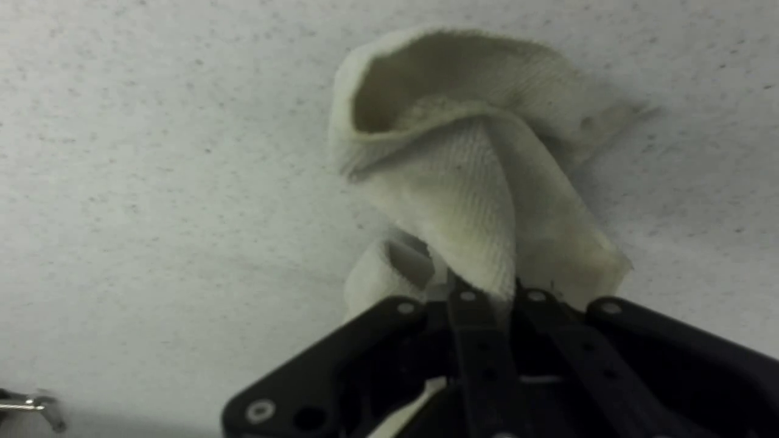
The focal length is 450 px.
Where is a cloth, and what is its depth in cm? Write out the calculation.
Position in the image: (469, 116)
Edge pixels: (482, 32), (490, 298)
Apparent size = √((490 - 482)² + (298 - 32)²) = 266 px
Physical size ≈ 8.2 cm
Depth = focal length · physical size / apparent size = 450 · 8.2 / 266 = 13.9 cm
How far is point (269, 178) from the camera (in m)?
0.197
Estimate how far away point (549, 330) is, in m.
0.104
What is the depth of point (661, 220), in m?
0.204
